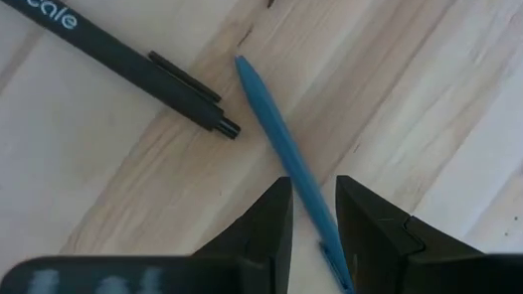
The lateral correction needed for the black pen at (150, 72) is to the left.
Seen from the hand camera, aiming at the blue pen at (259, 96) calls for a shift up.
The fingertips would come level with the blue pen at (259, 96) after a forward move of 3cm.
On the wrist cam picture, the black pen at (150, 72) is away from where the fingers aim, vertically, by 4cm up.
The left/right displacement of the blue pen at (259, 96) relative to the tool tip is 2cm left.
The black pen at (150, 72) lies at roughly 11cm from the camera.
